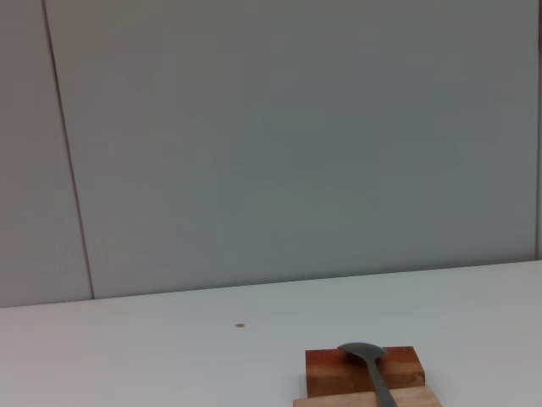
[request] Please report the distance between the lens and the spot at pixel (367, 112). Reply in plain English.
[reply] The range from the camera to the spot at pixel (367, 112) is 43.3 centimetres.
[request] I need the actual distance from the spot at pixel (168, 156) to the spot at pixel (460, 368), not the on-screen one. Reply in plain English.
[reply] Between the spot at pixel (168, 156) and the spot at pixel (460, 368), the distance is 27.4 centimetres.
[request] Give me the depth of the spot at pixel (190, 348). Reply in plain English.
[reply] The depth of the spot at pixel (190, 348) is 35.3 centimetres.
